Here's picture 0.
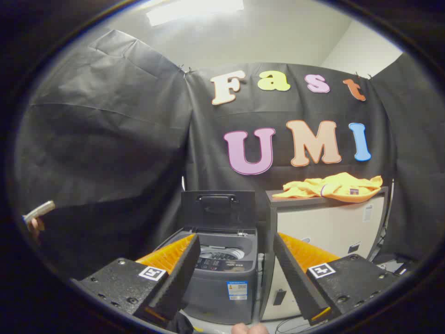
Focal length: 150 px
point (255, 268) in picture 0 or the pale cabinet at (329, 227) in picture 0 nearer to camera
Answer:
The pale cabinet at (329, 227) in picture 0 is closest.
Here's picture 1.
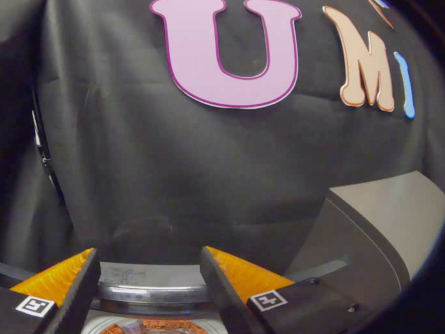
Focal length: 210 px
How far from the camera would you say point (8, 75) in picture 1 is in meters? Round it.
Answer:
Estimated at 0.15m.
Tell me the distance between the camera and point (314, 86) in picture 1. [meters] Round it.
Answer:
0.31m or so.
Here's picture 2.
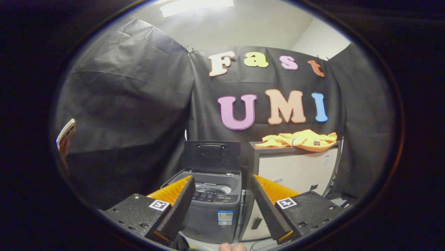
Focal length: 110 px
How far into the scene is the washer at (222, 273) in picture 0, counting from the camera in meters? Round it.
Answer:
0.36m, roughly.
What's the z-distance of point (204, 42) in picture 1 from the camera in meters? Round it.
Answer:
I'd estimate 0.26m.
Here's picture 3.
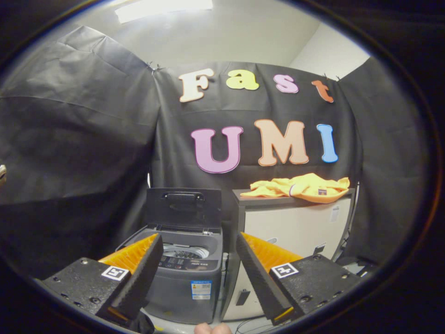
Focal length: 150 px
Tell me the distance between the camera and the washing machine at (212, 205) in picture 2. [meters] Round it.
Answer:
Maybe 0.37m.
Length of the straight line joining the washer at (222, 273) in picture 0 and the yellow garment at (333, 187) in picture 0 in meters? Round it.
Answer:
That's roughly 0.44m.
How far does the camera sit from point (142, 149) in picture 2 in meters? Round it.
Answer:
The depth is 0.47m.
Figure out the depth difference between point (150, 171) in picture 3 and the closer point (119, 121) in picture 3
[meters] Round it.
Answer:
Approximately 0.27m.
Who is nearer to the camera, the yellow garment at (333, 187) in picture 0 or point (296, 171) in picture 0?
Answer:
It's the yellow garment at (333, 187) in picture 0.
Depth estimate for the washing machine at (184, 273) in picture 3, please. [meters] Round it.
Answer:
I'd say 0.35m.
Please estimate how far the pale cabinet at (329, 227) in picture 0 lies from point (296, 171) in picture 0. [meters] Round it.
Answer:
Straight line: 0.55m.
